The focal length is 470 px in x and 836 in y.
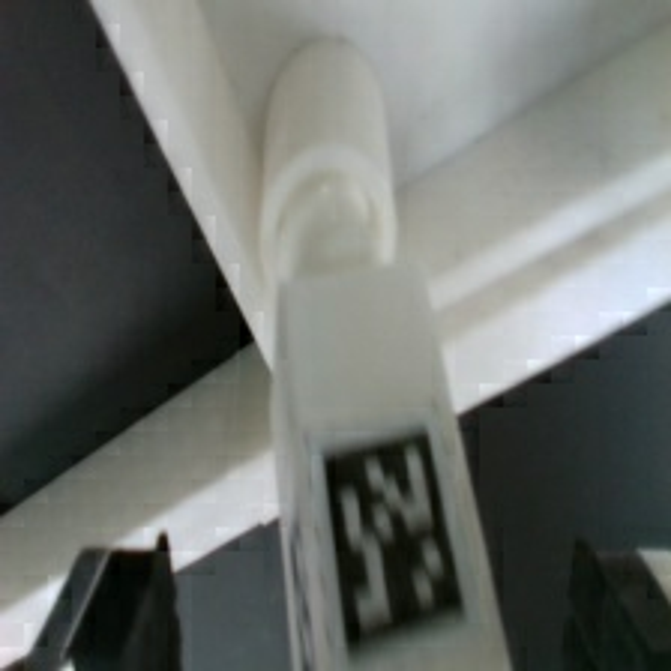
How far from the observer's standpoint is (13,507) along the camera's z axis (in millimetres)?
208

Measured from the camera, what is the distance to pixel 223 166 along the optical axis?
112 mm

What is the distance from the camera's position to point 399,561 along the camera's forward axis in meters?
0.08

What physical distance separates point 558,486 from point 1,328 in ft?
0.77

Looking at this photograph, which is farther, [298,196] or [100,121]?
[100,121]

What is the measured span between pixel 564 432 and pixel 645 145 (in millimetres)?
109

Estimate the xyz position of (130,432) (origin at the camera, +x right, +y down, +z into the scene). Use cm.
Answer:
(-8.3, 2.3, 18.9)

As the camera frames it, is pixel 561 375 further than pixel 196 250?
Yes

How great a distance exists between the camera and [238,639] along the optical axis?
0.904ft

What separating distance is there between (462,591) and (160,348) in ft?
0.42

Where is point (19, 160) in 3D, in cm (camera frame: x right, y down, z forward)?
(-9.1, -2.7, 13.4)

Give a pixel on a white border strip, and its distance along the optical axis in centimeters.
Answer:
(510, 211), 12.7 centimeters

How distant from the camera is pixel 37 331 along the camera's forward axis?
0.16 meters

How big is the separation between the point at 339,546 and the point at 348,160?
5.2 cm

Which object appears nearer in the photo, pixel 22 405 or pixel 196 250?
pixel 196 250

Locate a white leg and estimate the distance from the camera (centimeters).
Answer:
(360, 450), 8.4 centimeters

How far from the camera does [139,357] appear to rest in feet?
0.56

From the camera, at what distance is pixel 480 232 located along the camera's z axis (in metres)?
0.13

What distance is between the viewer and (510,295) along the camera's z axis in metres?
0.13
